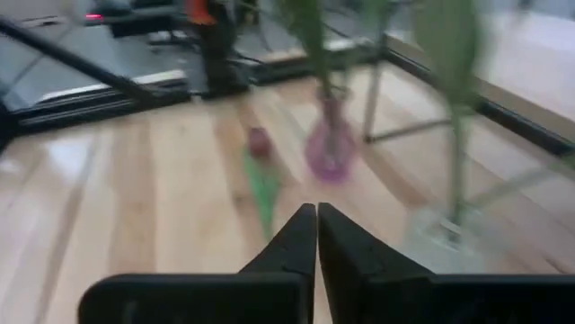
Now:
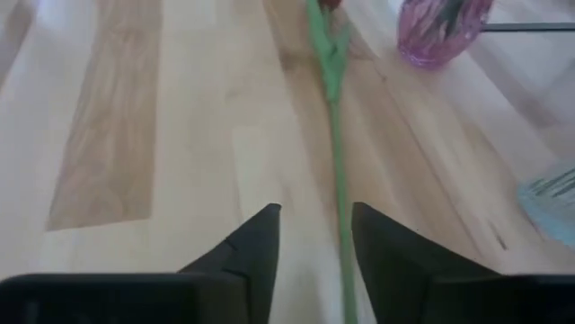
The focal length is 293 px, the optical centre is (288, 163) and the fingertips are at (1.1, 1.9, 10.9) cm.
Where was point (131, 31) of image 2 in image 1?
[138, 203]
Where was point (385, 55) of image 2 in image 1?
[305, 179]
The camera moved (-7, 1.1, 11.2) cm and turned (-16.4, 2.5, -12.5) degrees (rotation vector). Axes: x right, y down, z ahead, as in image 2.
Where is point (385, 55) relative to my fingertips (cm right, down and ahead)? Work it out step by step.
Match in image 1: (305, 179)
Lens distortion: small
With the camera's turn undone = (305, 179) rotated by (16.4, -2.5, 12.5) degrees = (298, 97)
Parallax in x = 298 − 385 = -87 px
Pixels from centre = 298 − 288 = 10 px
Depth = (focal length × move right − pixels from centre × move ahead) / parallax = (293 × (-7) − 10 × 11.2) / (-87) = (-2051 − 112) / (-87) = -2163 / (-87) = 24.9 cm
Right of the camera = (x − centre x) × depth / focal length = (385 − 288) × 24.9 / 293 = 8.2 cm
Down from the camera = (y − centre y) × depth / focal length = (55 − 163) × 24.9 / 293 = -9.2 cm
Offset = (right, down, depth) − fingertips = (8.2, -9.2, 24.9) − (1.1, 1.9, 10.9) = (7.1, -11.1, 14.0) cm
Between the fingers? no
